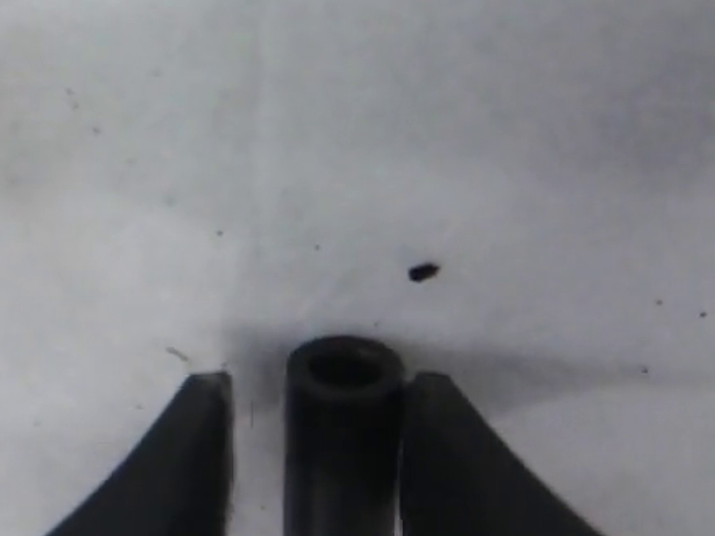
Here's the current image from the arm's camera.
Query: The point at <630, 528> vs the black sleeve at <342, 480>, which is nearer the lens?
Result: The black sleeve at <342, 480> is closer to the camera.
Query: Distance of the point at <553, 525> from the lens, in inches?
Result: I'd estimate 3.0 in.
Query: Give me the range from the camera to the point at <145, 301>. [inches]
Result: The point at <145, 301> sits about 5.1 in away.
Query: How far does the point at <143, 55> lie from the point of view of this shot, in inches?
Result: About 4.3 in from the camera.
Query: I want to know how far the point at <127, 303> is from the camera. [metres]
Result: About 0.129 m from the camera.
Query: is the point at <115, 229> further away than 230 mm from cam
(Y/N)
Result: N
